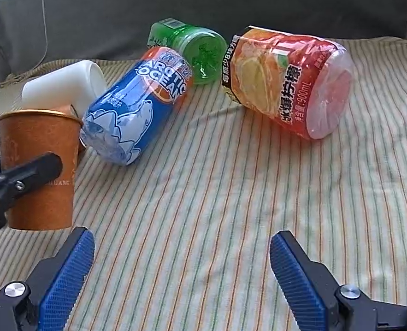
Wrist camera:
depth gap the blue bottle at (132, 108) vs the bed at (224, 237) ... 4 centimeters
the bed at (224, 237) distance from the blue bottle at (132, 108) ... 13 centimeters
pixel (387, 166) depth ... 20 centimeters
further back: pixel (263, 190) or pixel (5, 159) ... pixel (263, 190)
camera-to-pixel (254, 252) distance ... 18 centimeters
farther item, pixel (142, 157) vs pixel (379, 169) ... pixel (142, 157)
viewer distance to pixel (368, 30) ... 34 centimeters
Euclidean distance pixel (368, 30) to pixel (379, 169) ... 28 centimeters
